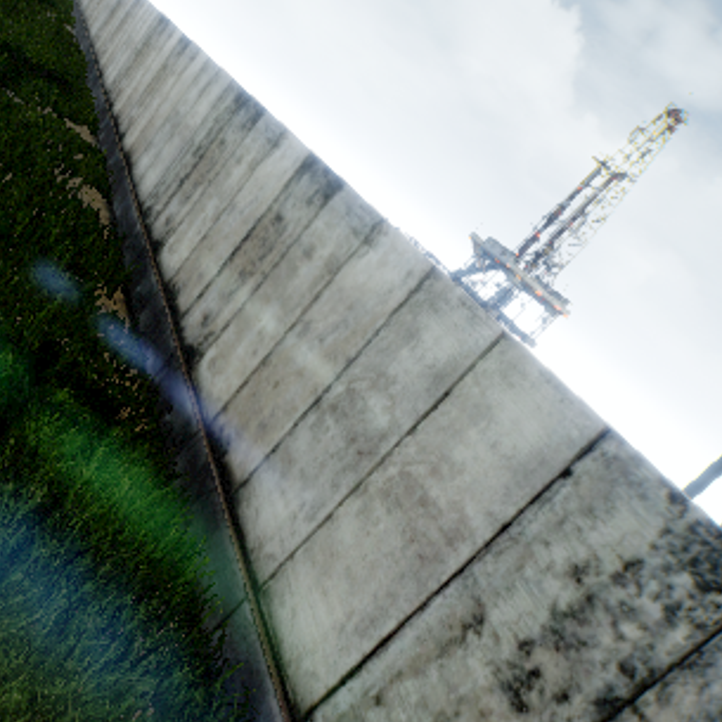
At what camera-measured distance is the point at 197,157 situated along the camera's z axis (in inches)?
509

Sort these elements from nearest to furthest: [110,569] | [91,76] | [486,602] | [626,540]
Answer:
[626,540], [486,602], [110,569], [91,76]

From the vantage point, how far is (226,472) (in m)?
7.52

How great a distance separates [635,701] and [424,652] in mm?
1335

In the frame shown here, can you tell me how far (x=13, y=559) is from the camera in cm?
519

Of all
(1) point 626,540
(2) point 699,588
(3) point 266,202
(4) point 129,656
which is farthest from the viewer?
(3) point 266,202

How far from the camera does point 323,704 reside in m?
5.27

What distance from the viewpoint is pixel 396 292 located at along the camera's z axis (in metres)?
6.95

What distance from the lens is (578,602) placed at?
4.41m

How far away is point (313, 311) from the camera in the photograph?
25.6 feet

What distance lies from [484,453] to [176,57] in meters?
15.6

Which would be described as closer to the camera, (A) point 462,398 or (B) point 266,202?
(A) point 462,398

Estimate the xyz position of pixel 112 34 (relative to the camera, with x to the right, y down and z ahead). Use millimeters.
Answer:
(-9443, -12362, 27419)

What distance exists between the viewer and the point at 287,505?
6581 mm

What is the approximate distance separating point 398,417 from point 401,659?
73.0 inches

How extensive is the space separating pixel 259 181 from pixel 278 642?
6.61m

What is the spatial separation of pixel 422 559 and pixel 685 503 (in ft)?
5.64

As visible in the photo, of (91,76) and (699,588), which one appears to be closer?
(699,588)

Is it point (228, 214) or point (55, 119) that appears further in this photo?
point (55, 119)

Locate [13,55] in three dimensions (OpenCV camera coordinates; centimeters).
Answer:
(-983, -863, 2002)

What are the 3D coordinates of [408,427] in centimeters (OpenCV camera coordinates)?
(33, 51, 601)

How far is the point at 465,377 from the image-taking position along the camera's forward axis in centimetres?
585

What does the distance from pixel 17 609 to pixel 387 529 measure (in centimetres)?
270
